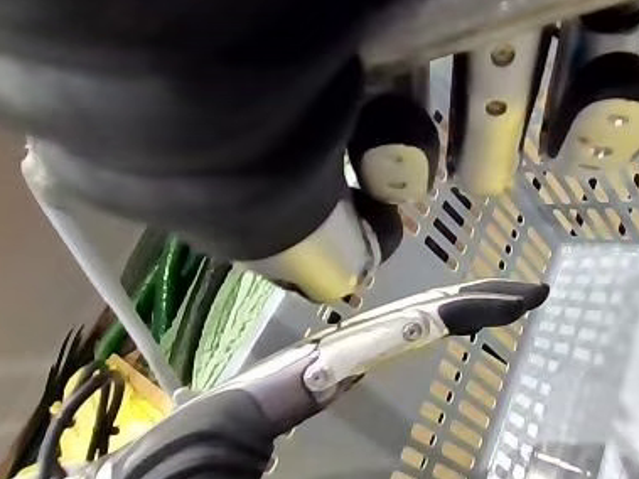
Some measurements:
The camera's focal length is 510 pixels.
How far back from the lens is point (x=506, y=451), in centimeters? approx. 35 centimeters
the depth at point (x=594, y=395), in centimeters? approx. 33 centimeters
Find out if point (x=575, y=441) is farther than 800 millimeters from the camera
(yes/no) no
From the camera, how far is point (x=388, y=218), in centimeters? approx. 11 centimeters
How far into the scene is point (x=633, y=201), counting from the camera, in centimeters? approx. 31 centimeters
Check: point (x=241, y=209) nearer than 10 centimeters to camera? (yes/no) yes
